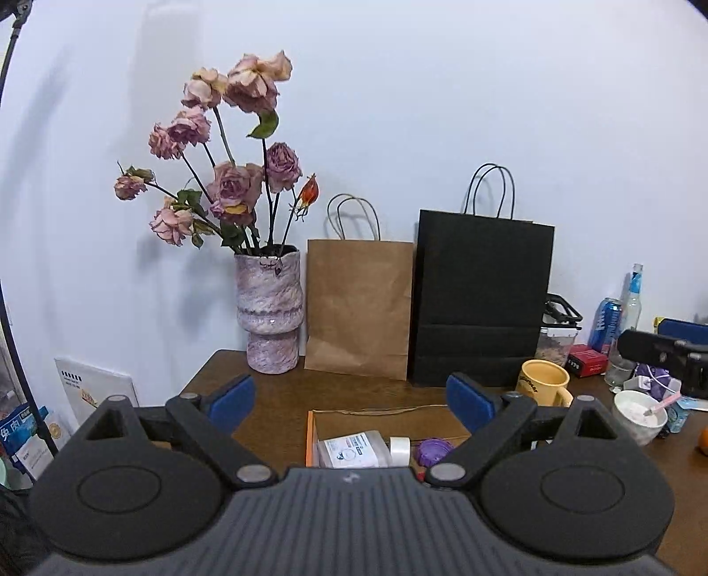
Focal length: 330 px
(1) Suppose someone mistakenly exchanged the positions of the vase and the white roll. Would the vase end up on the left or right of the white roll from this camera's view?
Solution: Right.
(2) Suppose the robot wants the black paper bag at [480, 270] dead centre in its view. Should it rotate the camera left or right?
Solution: Right.
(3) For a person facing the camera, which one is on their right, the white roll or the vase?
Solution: The vase.
